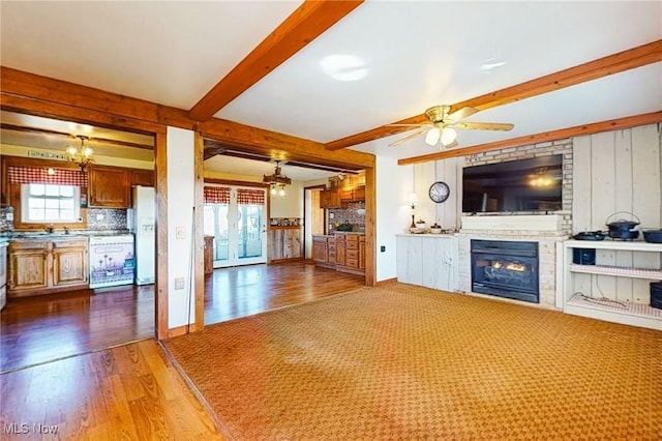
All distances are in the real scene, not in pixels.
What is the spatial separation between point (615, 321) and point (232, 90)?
15.8 feet

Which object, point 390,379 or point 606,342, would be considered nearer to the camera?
point 390,379

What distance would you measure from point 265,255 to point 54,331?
16.9 ft

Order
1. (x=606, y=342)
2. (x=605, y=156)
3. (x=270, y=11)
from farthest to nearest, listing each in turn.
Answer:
(x=605, y=156), (x=606, y=342), (x=270, y=11)

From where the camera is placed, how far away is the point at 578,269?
3834 millimetres

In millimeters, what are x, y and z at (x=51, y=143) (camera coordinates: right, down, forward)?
(-4371, -1204, 4625)

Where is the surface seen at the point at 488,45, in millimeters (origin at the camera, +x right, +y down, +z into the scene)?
(1089, -1211, 2045)

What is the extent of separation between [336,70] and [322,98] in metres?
0.56

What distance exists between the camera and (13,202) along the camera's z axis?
484 centimetres

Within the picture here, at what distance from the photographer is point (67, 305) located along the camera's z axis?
4199 millimetres

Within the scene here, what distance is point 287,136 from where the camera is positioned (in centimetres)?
415

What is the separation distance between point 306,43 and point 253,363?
249 centimetres

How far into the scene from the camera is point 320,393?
2.12 meters

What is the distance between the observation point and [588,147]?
4027 mm

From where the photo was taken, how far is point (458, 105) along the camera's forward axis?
302 centimetres

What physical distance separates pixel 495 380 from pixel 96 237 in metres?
6.03

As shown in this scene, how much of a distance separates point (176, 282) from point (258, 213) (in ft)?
16.7

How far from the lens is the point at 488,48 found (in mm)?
2084

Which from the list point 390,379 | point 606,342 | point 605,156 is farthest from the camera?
point 605,156

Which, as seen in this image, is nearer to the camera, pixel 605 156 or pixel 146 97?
pixel 146 97

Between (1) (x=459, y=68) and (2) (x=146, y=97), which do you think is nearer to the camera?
(1) (x=459, y=68)

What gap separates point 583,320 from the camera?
3.54 meters

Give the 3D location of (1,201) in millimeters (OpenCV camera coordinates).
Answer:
(-5172, -300, 4648)
